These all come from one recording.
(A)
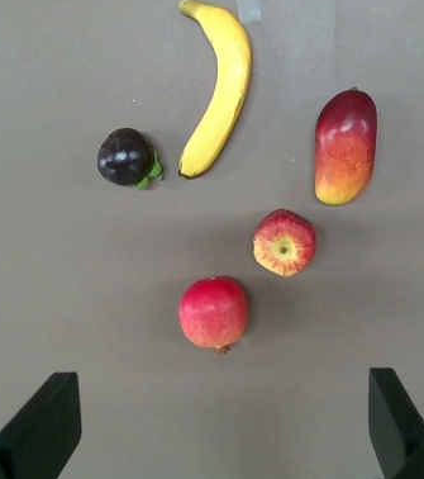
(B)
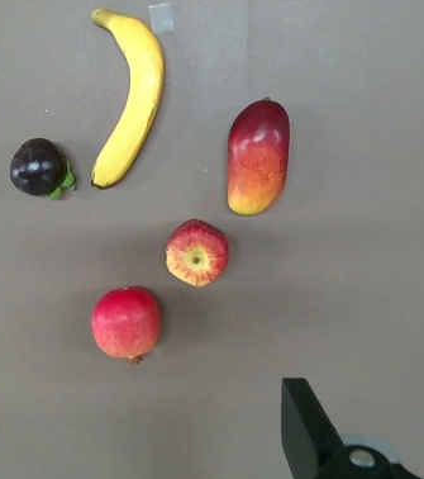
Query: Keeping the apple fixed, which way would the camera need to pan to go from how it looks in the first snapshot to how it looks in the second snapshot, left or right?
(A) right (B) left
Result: A
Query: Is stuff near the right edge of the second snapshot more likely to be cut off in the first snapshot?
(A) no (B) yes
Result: B
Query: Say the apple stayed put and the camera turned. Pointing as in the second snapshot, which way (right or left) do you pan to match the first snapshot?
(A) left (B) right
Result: A
